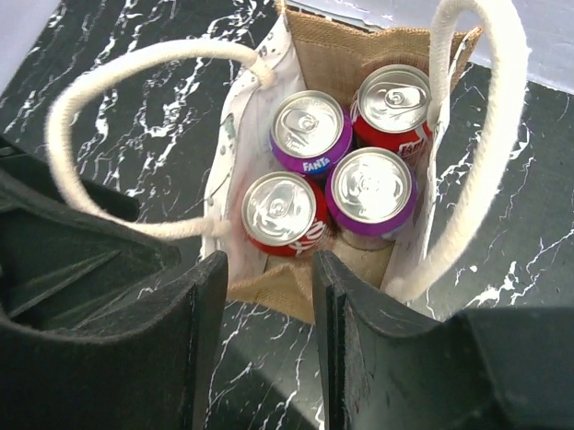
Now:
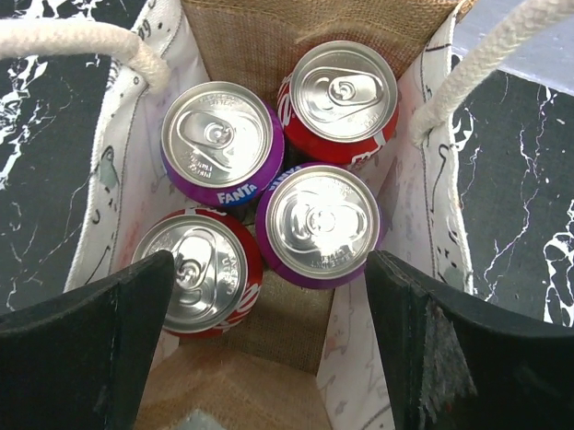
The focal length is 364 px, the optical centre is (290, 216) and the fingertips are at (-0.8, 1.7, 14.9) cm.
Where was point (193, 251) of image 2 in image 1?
[282, 195]
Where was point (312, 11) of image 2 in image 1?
[369, 45]
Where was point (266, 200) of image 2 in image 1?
[333, 169]
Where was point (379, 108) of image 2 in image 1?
[421, 110]
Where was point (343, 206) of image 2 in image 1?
[386, 176]
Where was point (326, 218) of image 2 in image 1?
[373, 183]
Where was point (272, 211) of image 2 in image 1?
[337, 176]
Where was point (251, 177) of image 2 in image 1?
[326, 152]
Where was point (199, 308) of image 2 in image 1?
[280, 231]
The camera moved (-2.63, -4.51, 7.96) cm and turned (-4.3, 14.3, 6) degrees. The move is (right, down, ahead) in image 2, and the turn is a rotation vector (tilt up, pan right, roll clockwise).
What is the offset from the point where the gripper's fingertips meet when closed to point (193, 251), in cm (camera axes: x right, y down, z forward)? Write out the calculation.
In image 1: (282, 195)
Lens distortion: small
Without the rotation = (282, 195) rotated by (4.3, -14.3, -6) degrees = (185, 172)
Disparity in y = 172 − 251 = -79 px
Pixels from centre = 172 − 216 = -44 px
Depth = (focal length × move down − pixels from centre × move ahead) ÷ disparity = (364 × (-4.51) − (-44) × 7.96) ÷ (-79) = (-1641.64 − (-350.24)) ÷ (-79) = -1291.4 ÷ (-79) = 16.3 cm
Right of the camera = (x − centre x) × depth ÷ focal length = (193 − 290) × 16.3 ÷ 364 = -4.3 cm
Down from the camera = (y − centre y) × depth ÷ focal length = (251 − 216) × 16.3 ÷ 364 = 1.6 cm
From the fingertips = (right, down, depth) − fingertips = (-4.3, 1.6, 16.3) − (-0.8, 1.7, 14.9) = (-3.5, -0.1, 1.4) cm
Is that point where the fingertips would close? maybe
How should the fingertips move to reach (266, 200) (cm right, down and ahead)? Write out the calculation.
In image 1: (333, 169)
Lens distortion: small
Without the rotation = (333, 169) rotated by (4.3, -14.3, -6) degrees = (235, 141)
Disparity in y = 141 − 200 = -59 px
Pixels from centre = 141 − 216 = -75 px
Depth = (focal length × move down − pixels from centre × move ahead) ÷ disparity = (364 × (-4.51) − (-75) × 7.96) ÷ (-59) = (-1641.64 − (-597)) ÷ (-59) = -1044.64 ÷ (-59) = 17.7 cm
Right of the camera = (x − centre x) × depth ÷ focal length = (266 − 290) × 17.7 ÷ 364 = -1.2 cm
Down from the camera = (y − centre y) × depth ÷ focal length = (200 − 216) × 17.7 ÷ 364 = -0.8 cm
From the fingertips = (right, down, depth) − fingertips = (-1.2, -0.8, 17.7) − (-0.8, 1.7, 14.9) = (-0.4, -2.5, 2.8) cm
Is that point where the fingertips would close? no
